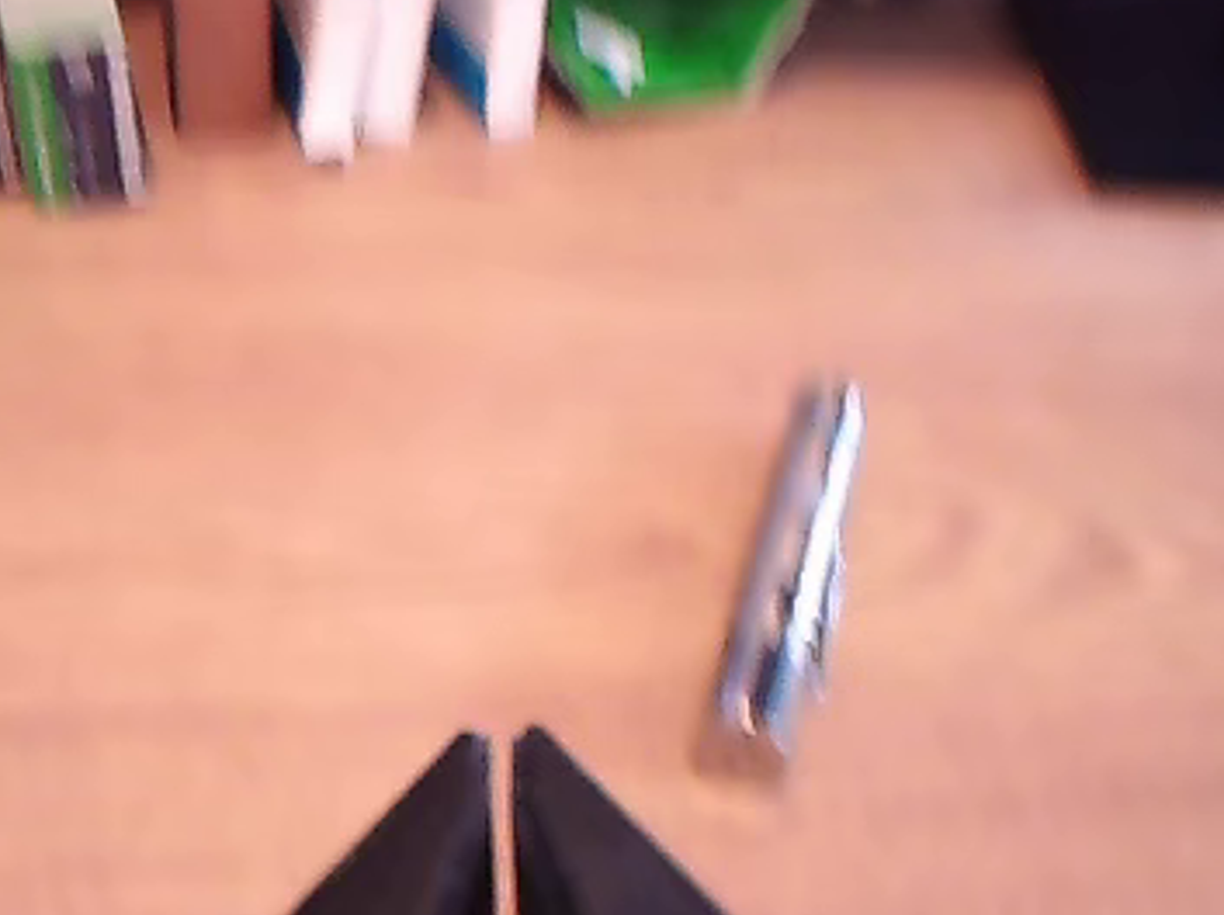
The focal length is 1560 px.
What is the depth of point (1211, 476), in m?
0.351
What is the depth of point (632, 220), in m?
0.445
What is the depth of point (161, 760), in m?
0.278
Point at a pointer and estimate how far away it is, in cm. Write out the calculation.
Position in the image: (788, 577)
Endpoints: (745, 568), (844, 590)
Size in pixels = √((844 − 745)² + (590 − 568)²) = 101 px
Actual size ≈ 1.9 cm
Distance from the camera = focal length × actual size / size in pixels = 1560 × 1.9 / 101 = 29.3 cm
